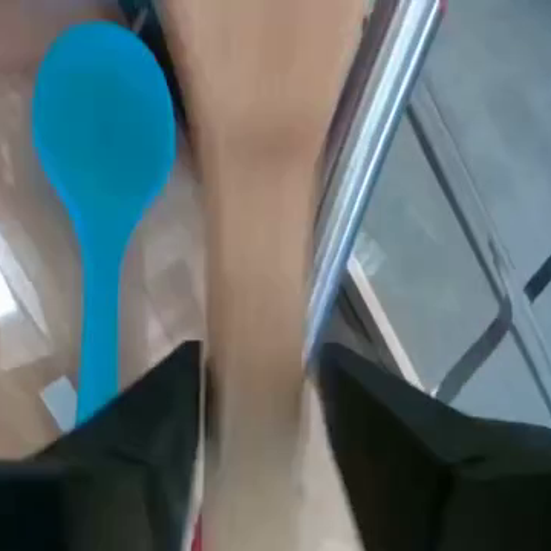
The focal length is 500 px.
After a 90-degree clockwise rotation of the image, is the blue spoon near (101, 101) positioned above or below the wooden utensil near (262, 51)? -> above
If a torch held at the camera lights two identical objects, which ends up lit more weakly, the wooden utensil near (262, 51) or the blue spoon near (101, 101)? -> the blue spoon
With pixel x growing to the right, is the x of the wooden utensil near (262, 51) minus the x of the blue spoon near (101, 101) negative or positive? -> positive
